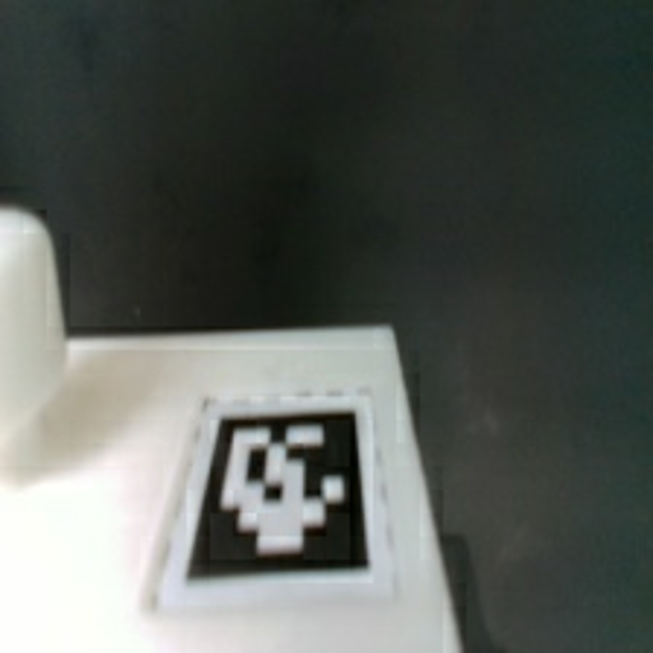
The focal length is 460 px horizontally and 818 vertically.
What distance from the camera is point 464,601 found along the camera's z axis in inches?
6.23

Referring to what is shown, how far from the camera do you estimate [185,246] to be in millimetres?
130

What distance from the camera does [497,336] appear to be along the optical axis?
13.8 centimetres

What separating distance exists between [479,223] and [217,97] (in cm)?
7.5

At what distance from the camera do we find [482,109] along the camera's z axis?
124 mm

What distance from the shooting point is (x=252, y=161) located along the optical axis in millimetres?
126

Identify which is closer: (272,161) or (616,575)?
(272,161)

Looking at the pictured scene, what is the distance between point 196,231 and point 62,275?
0.039 meters

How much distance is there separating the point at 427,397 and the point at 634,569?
8.3 centimetres

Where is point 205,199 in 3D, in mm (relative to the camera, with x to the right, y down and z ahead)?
(-35, -19, 128)

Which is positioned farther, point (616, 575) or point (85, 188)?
point (616, 575)

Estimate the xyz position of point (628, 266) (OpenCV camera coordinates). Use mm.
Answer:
(86, -9, 134)

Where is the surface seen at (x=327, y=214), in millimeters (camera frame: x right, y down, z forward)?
(-1, -17, 129)

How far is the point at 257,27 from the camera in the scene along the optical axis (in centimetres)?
11.9

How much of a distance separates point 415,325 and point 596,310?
54 mm

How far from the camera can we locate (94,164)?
0.410 feet

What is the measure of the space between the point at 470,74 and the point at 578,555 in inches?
3.89

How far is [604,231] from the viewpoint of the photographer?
13.2 centimetres

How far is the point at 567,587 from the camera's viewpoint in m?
0.158

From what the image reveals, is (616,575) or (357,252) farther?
(616,575)

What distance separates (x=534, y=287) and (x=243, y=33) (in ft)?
0.299
